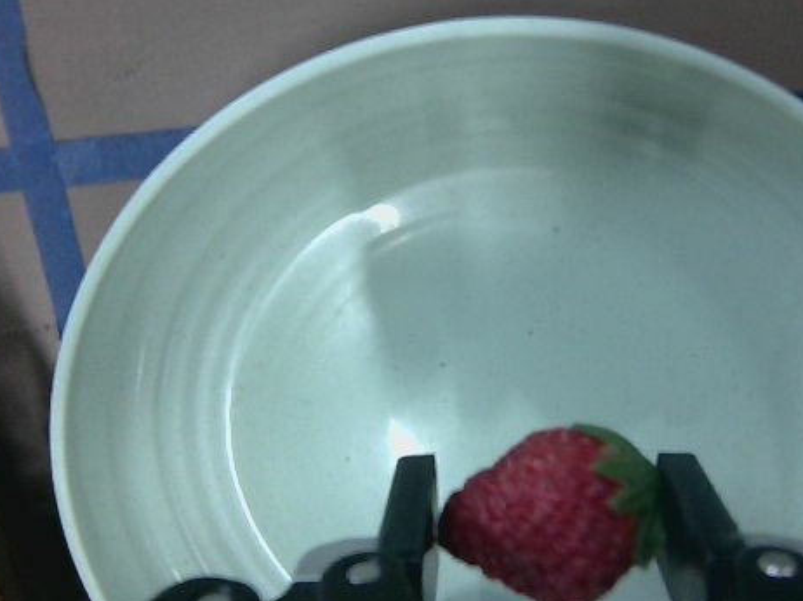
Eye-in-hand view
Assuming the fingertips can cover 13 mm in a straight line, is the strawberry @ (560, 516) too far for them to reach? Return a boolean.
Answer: true
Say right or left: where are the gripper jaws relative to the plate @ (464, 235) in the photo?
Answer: right
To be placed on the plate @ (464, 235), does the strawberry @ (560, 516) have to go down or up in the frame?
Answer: up
